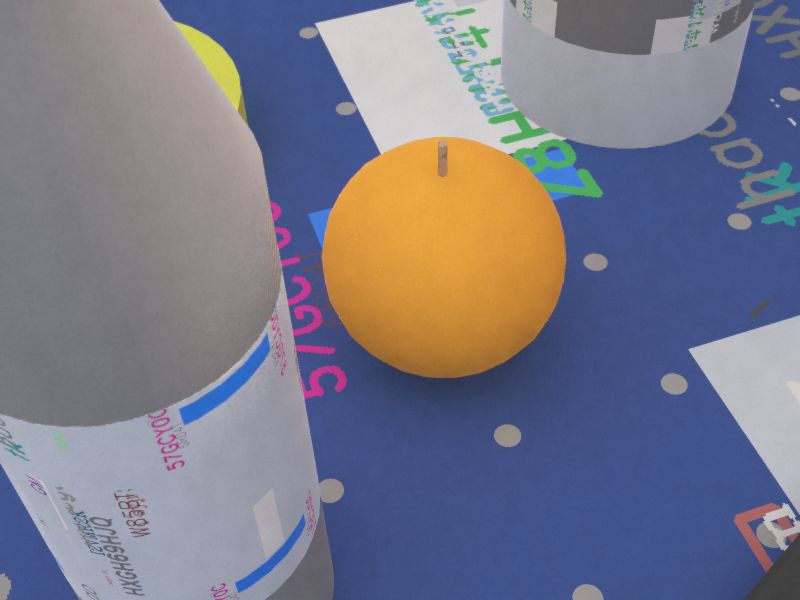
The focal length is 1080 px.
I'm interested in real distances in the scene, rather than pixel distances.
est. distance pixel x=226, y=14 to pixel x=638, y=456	26.0cm
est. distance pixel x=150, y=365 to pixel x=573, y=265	20.6cm
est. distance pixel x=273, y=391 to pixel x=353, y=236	9.7cm
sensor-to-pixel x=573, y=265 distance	34.6cm
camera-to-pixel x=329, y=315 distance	33.6cm
